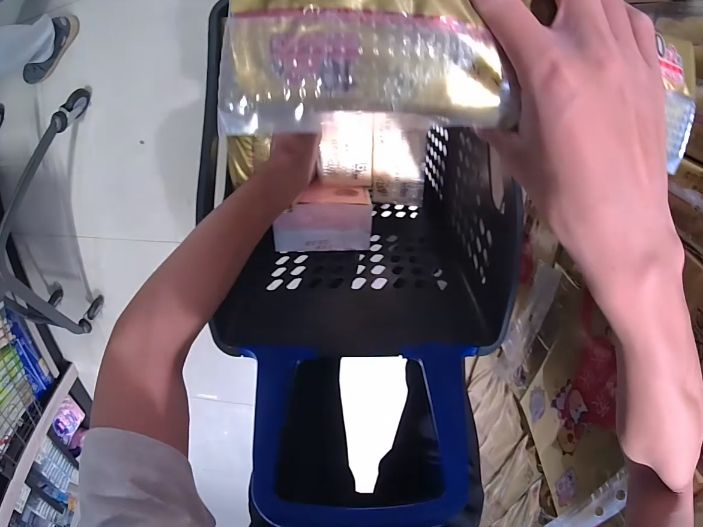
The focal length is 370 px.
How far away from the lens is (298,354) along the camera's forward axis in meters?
0.47

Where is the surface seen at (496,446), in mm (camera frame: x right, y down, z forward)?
(316, 406, 700)

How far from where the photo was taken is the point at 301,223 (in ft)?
1.83

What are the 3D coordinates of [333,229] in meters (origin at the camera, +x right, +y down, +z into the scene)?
(-0.028, -0.053, 0.581)

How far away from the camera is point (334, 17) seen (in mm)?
125

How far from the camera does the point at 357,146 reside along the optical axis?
23.16 inches

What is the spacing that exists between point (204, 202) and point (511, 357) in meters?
0.61

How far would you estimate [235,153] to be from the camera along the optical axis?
45.6 cm

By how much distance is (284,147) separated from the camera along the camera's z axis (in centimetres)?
38.4

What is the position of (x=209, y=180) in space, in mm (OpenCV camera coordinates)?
(-172, -99, 418)

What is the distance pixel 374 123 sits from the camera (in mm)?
581

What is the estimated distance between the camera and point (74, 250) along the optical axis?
1078 mm

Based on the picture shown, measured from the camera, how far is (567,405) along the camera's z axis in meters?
0.47
